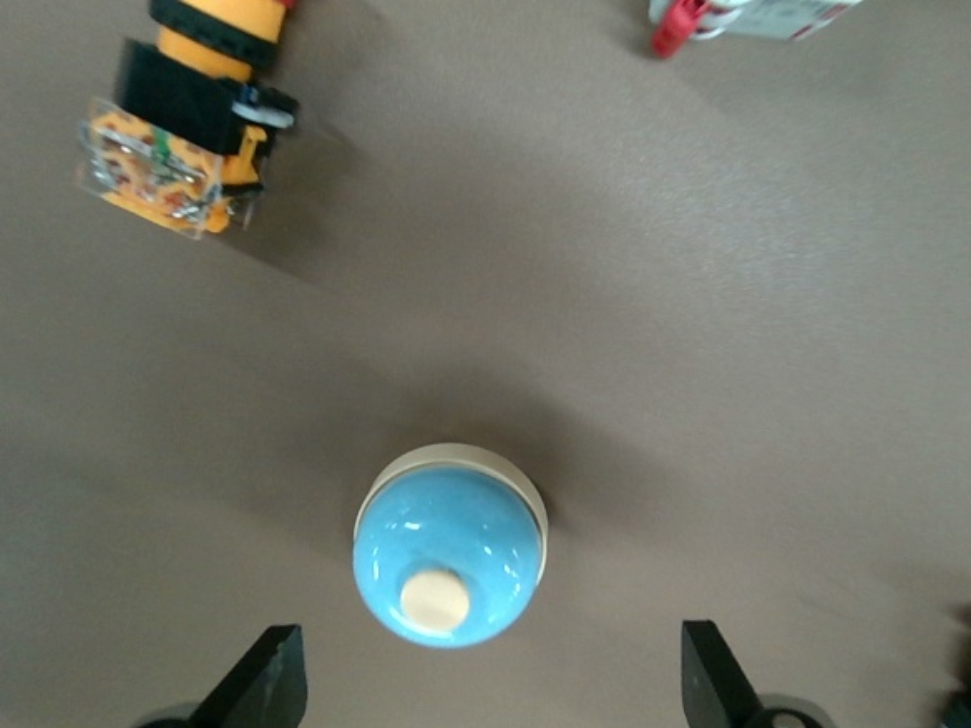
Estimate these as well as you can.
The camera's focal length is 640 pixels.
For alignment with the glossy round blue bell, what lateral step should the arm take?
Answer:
Left by 13 millimetres
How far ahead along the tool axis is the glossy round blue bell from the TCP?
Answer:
22 millimetres
